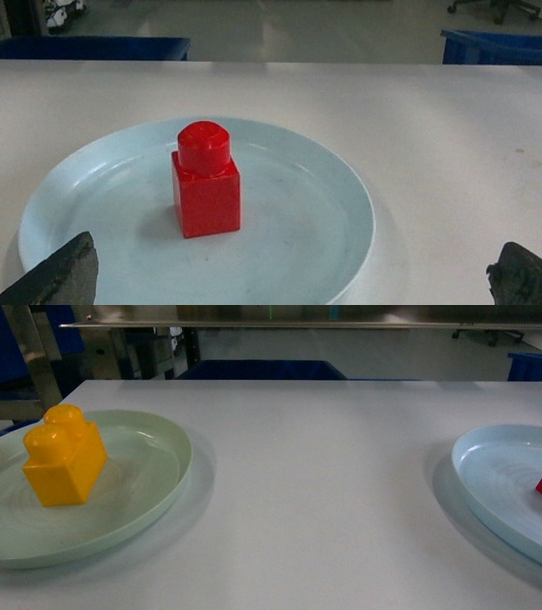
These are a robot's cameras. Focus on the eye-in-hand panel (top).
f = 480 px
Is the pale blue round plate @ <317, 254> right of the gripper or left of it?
Right, as far as I can tell.
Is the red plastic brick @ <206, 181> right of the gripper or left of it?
Left, as far as I can tell.
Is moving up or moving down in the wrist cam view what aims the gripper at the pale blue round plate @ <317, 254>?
Camera frame says down.
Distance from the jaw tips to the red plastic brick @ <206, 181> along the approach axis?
About 12.3 centimeters, forward only.
